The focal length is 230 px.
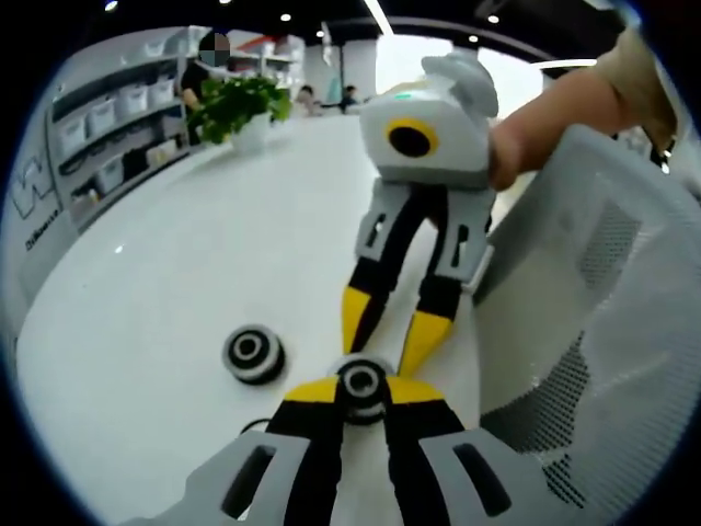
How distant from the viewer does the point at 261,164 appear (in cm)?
51.6

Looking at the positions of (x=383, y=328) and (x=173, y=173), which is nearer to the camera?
(x=383, y=328)

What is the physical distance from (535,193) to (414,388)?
198mm

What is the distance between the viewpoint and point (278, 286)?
0.678 feet

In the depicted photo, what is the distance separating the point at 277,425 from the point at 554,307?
224 millimetres

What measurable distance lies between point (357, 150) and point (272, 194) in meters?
0.312

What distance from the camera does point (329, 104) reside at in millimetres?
1598

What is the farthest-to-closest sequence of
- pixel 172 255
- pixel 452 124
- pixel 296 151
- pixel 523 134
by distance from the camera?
pixel 296 151 → pixel 172 255 → pixel 523 134 → pixel 452 124

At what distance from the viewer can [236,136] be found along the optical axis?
592 mm

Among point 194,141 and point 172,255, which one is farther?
point 194,141

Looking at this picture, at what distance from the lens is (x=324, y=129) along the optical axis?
2.921 ft

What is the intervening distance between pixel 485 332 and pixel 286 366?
0.654ft

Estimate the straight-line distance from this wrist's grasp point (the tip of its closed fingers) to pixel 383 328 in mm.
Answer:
62

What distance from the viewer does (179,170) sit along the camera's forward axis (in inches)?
25.73

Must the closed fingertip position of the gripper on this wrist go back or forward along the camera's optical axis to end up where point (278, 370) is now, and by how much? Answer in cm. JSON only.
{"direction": "forward", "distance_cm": 2.6}

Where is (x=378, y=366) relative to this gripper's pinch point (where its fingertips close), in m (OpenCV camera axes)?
(0.009, 0.000, 0.015)

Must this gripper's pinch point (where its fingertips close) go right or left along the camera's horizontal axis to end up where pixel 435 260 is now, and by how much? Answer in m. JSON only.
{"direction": "right", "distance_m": 0.042}

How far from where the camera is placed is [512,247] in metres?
0.190

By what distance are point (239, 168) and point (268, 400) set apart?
1.919 ft

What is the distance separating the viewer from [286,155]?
1.861 ft

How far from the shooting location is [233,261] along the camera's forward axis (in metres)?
0.235

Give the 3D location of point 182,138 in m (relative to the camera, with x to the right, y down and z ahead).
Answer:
(-1.962, -1.455, 1.730)

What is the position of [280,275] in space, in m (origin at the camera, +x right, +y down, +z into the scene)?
(-0.075, 0.006, 0.218)

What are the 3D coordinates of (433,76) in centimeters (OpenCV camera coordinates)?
(4.2, -10.9, 9.3)

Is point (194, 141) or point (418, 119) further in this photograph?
point (194, 141)

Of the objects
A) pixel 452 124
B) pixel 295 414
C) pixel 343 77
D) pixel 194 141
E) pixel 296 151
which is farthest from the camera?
pixel 343 77

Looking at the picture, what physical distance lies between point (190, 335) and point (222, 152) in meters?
0.879
